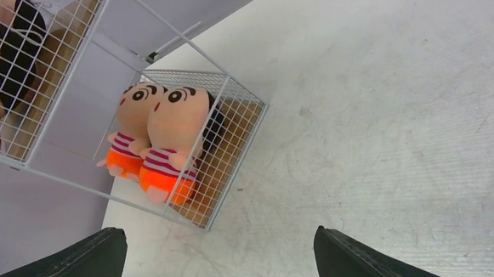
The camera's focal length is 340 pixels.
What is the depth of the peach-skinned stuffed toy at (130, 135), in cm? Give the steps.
Physical size ≈ 16.6 cm
Endpoints: (117, 175), (148, 82)
Apparent size = √((148 - 117)² + (175 - 82)²) = 98 px
Distance from the camera = focal length × physical size / apparent size = 340 × 16.6 / 98 = 57.6 cm
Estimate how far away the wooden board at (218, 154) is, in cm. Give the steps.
Physical size ≈ 18.7 cm
Endpoints: (187, 218), (244, 103)
Apparent size = √((244 - 187)² + (218 - 103)²) = 128 px
Distance from the camera = focal length × physical size / apparent size = 340 × 18.7 / 128 = 49.7 cm
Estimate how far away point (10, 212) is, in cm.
62.0
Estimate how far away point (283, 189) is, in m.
0.40
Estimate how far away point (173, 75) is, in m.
0.54
